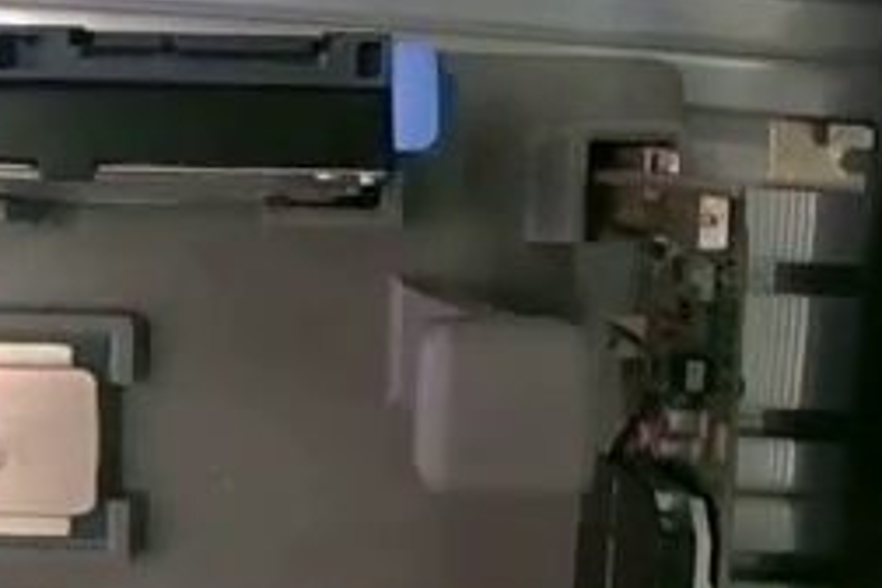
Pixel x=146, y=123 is 15.5 cm above the tabletop.
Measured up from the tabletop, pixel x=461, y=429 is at 14.4 cm.
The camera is 36.9 cm above the tabletop.
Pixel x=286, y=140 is 15.5 cm above the tabletop.
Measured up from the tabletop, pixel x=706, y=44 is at 0.0 cm.
